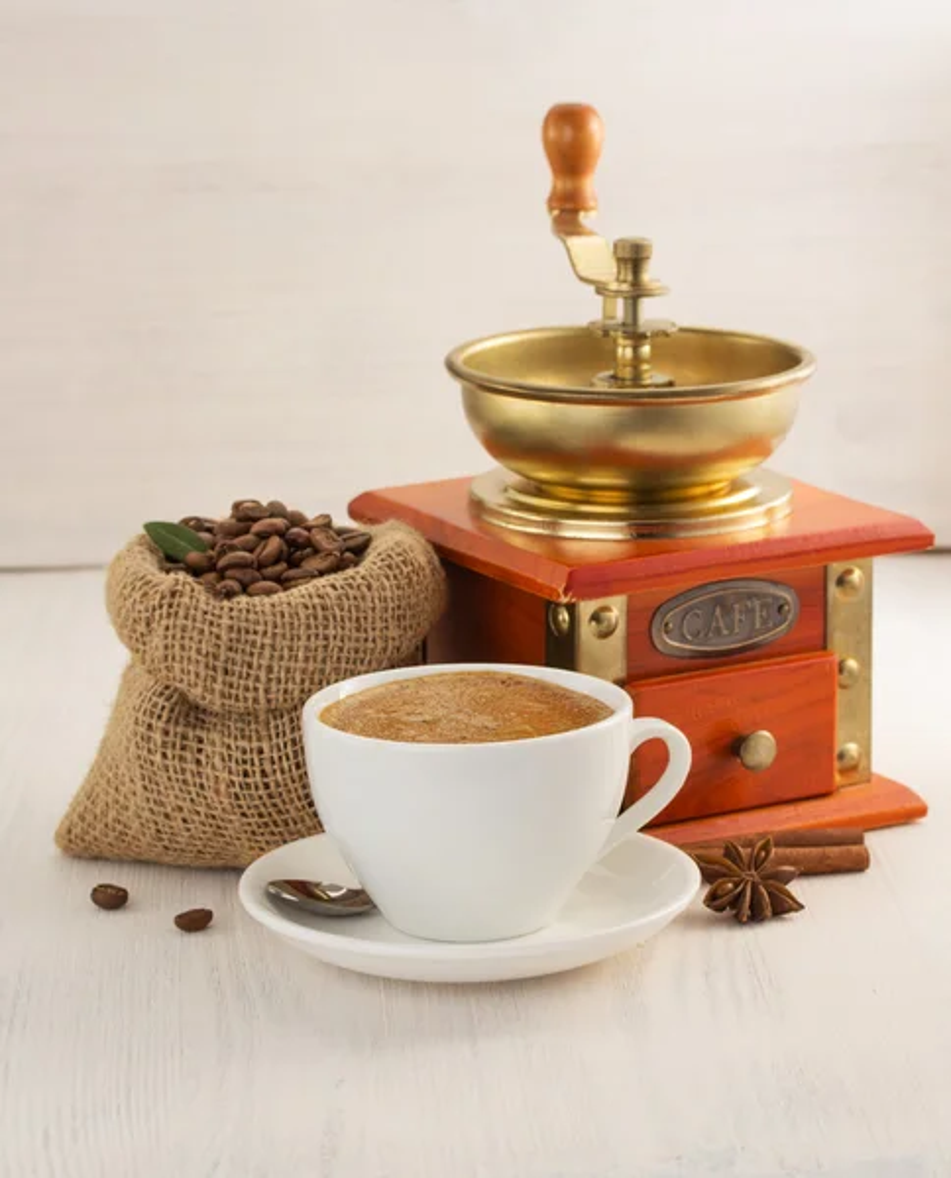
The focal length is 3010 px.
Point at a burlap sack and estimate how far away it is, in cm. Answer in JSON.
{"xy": [234, 699], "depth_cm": 99.9}
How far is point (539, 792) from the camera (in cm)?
90.2
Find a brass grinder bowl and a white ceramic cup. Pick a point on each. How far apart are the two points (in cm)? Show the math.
Brass grinder bowl: at (631, 425), depth ≈ 102.8 cm
White ceramic cup: at (480, 809), depth ≈ 90.0 cm
Offset in the image plane ≈ 13.3 cm
Depth offset = 102.8 - 90.0 = 12.8 cm
Straight-line distance = √(offset in the image plane² + depth offset²) = √(13.3² + 12.8²) = 18.5 cm
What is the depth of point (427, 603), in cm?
103.2
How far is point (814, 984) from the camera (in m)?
0.938
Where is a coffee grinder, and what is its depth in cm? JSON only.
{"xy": [663, 540], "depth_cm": 103.5}
